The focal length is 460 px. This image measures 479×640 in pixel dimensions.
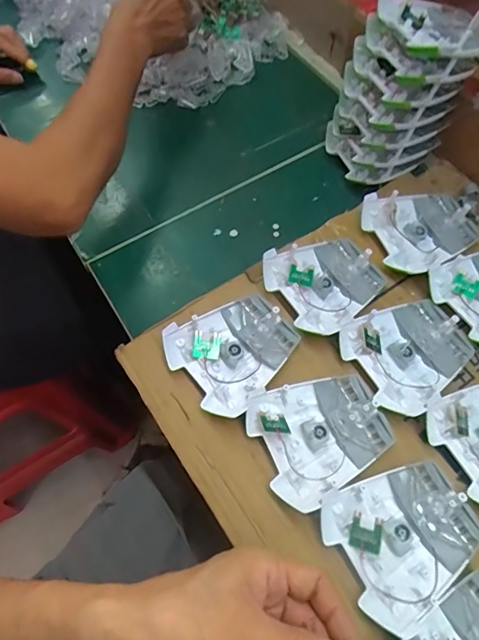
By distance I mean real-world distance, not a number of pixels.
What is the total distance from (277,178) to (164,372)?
27.3 centimetres

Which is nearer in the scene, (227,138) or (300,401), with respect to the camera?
(300,401)

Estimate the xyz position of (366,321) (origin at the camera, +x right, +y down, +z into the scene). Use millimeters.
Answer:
(118, 1, 423)

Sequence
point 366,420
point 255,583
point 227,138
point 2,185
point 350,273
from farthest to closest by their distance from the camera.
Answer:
point 227,138
point 350,273
point 366,420
point 2,185
point 255,583

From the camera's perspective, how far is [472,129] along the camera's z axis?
1.589ft

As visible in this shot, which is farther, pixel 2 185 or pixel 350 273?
pixel 350 273

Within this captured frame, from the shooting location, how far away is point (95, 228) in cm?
51.1

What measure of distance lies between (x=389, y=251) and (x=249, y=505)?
0.280 m

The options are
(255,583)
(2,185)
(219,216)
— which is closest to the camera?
(255,583)

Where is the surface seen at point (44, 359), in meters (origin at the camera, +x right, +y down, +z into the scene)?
(-0.267, 0.053, 0.625)

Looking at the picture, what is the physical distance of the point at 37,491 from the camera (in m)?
1.031

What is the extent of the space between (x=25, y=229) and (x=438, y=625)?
446mm

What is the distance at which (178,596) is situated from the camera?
26.3 cm

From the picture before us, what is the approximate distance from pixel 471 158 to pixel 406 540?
1.321ft

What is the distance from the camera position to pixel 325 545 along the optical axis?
350 mm

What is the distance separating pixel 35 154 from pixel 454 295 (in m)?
0.393

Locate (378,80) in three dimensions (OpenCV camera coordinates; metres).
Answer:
(0.140, -0.242, 0.455)

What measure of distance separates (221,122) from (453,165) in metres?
0.288

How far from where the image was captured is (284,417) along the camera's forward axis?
0.394 metres

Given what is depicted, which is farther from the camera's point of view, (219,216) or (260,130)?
(260,130)

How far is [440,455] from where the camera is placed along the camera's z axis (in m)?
0.387

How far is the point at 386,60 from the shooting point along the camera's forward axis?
1.436 feet

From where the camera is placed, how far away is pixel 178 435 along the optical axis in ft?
1.295
